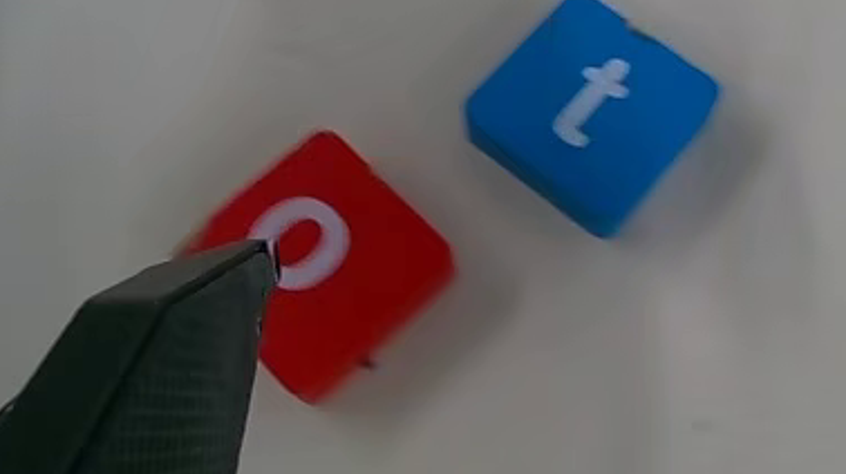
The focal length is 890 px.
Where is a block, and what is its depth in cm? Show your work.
Location: (596, 106)
Endpoints: (515, 51), (667, 167)
Size in the image = sqrt((667 - 515)^2 + (167 - 51)^2) = 191 px
Real size: about 3.4 cm
Distance = focal length * real size / size in the image = 890 * 3.4 / 191 = 15.8 cm
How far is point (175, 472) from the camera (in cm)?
7.4
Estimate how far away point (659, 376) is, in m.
0.15
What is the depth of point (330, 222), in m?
0.15
